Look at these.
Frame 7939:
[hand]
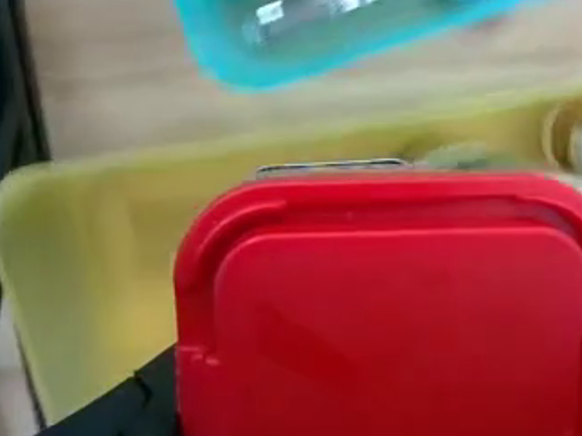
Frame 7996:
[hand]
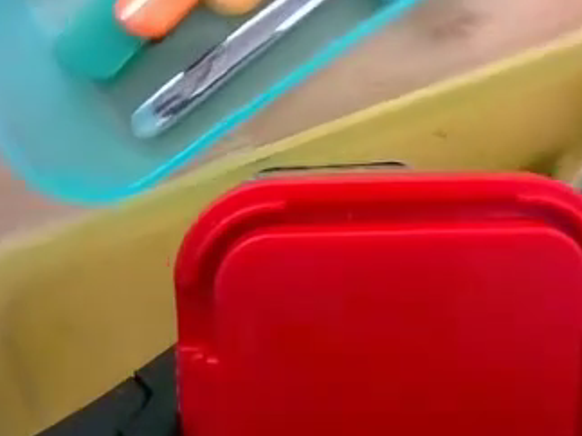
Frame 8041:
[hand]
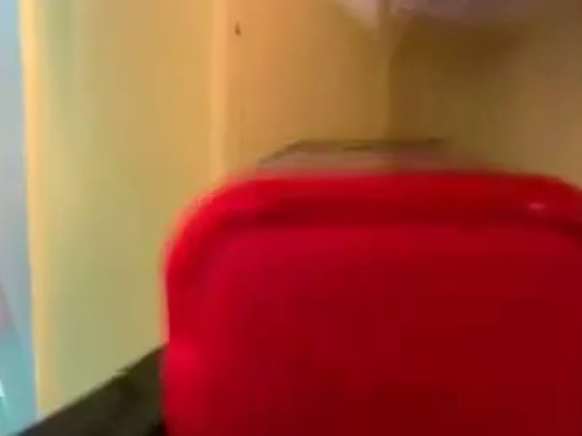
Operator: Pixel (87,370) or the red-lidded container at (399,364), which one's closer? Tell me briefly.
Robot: The red-lidded container at (399,364) is closest.
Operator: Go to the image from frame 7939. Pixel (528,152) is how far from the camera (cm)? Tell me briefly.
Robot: About 24.4 cm from the camera.
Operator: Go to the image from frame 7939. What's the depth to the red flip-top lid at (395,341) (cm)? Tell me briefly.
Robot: Depth: 6.0 cm.
